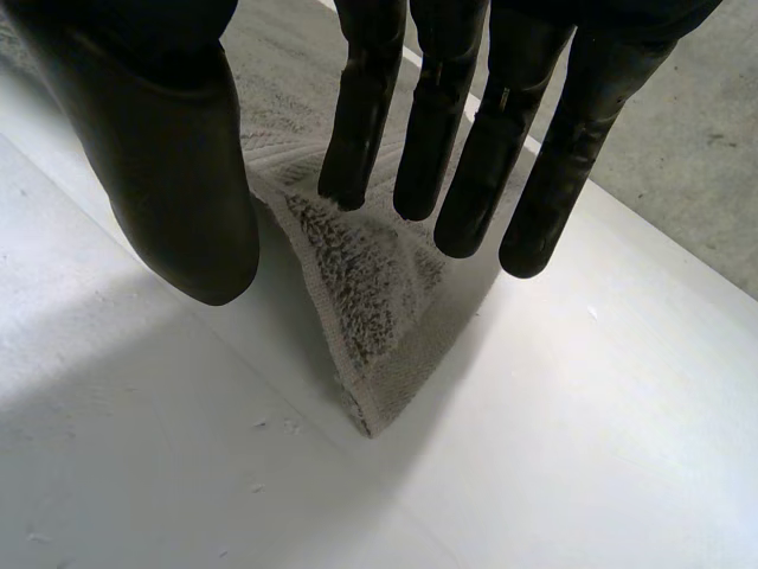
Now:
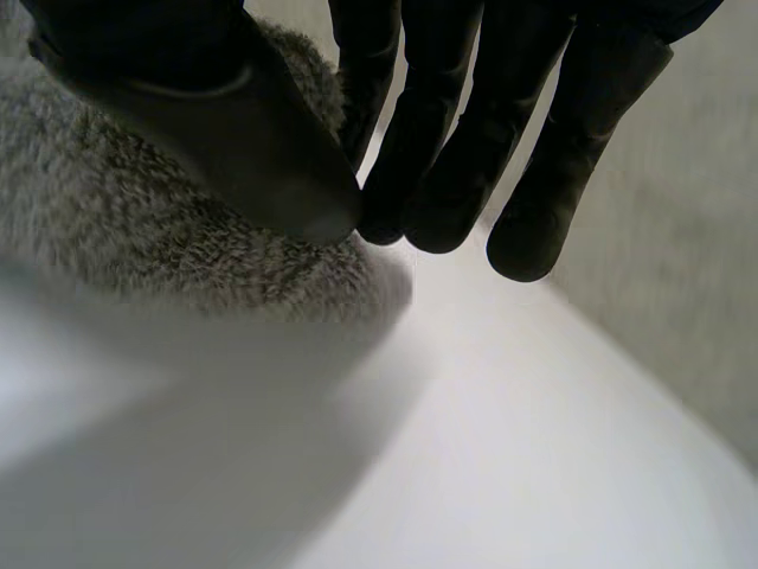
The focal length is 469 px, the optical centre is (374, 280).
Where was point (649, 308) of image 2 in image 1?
[693, 178]
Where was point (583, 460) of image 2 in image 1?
[623, 316]
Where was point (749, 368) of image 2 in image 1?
out of view
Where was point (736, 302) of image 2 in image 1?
out of view
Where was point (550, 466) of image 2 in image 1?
[584, 318]
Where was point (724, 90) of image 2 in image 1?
out of view
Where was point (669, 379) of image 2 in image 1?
[718, 254]
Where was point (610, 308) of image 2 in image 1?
[648, 184]
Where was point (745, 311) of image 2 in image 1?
out of view
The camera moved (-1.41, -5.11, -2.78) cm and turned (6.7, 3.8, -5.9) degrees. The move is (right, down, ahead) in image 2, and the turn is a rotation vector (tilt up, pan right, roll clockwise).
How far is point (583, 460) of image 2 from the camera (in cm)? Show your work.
Same point in image 1: (623, 316)
Lens distortion: small
With the camera's turn undone = (623, 316) rotated by (-6.7, -3.8, 5.9) degrees = (581, 393)
Shift in y = 393 − 460 = -67 px
Pixels from centre = 393 − 280 = 113 px
Depth = (focal length × move down − pixels from centre × move ahead) / shift = (469 × (-5.11) − 113 × (-2.78)) / (-67) = (-2396.59 − (-314.14)) / (-67) = -2082.45 / (-67) = 31.1 cm
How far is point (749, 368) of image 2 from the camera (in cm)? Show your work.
Same point in image 1: out of view, so can't triangulate
Depth by eye ≈ 53.7 cm
